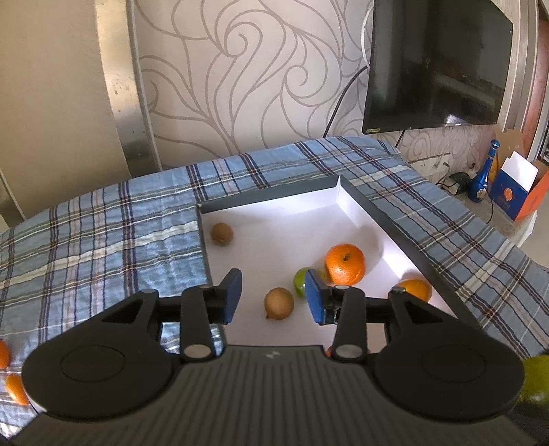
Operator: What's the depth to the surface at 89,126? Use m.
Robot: 0.331 metres
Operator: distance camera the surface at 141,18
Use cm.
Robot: 29.5 centimetres
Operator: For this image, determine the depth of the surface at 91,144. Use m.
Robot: 0.349 metres
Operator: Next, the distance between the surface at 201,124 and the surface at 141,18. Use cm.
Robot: 25.1 centimetres
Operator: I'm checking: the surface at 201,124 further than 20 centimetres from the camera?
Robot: Yes
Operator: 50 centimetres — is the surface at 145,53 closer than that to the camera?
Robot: Yes
